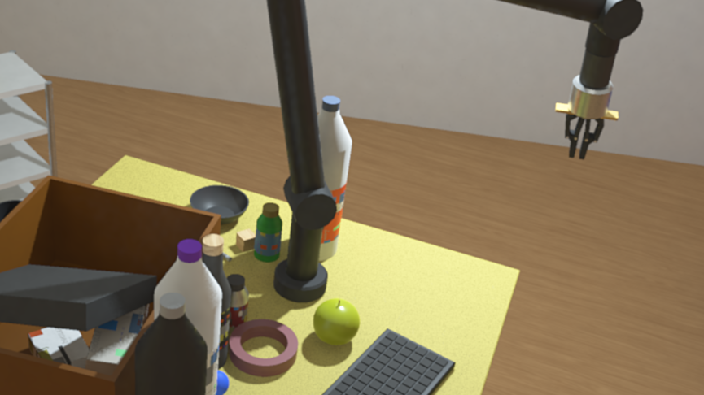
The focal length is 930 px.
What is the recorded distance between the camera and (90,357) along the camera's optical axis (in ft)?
4.173

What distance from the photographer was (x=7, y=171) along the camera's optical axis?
2631mm

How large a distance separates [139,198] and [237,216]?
0.268m

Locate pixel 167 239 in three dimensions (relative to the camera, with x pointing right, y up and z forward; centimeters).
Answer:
(-30.6, -6.9, 154.7)

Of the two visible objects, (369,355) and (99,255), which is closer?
(369,355)

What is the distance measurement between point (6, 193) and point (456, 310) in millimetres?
1672

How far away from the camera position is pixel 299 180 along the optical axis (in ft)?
4.894

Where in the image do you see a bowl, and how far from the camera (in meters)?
[220, 201], 1.823 meters

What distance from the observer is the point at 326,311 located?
1499mm

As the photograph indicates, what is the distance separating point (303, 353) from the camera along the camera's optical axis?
1.506 meters

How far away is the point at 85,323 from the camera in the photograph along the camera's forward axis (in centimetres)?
119.9

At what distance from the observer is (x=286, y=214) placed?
1830 mm

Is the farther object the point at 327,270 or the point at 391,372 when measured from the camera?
the point at 327,270

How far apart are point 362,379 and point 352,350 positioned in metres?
0.086

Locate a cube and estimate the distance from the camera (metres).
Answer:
[245,240], 1.699 metres

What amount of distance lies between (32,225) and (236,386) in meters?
0.425

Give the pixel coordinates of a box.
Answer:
(67, 296)

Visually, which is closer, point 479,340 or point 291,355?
point 291,355

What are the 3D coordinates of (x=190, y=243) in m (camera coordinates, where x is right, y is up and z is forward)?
(-0.208, -0.059, 1.200)

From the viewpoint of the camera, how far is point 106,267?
1610 millimetres
